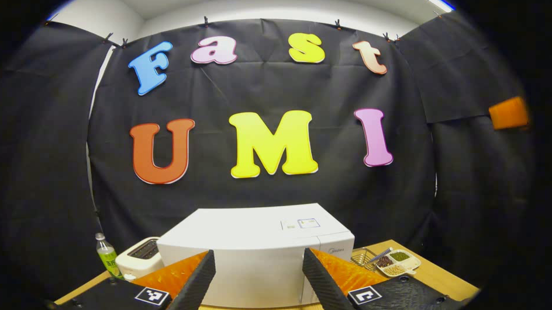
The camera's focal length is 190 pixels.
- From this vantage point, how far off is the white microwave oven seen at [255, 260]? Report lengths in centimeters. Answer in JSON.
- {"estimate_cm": 27}
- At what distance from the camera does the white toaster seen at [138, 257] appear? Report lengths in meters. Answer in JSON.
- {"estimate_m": 0.29}
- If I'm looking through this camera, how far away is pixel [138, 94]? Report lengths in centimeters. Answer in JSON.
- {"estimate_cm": 65}
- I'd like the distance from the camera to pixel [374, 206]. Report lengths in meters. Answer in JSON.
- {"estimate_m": 0.72}
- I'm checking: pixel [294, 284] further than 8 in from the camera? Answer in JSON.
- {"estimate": true}
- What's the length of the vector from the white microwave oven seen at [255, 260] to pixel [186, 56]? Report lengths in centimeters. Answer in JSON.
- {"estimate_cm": 95}
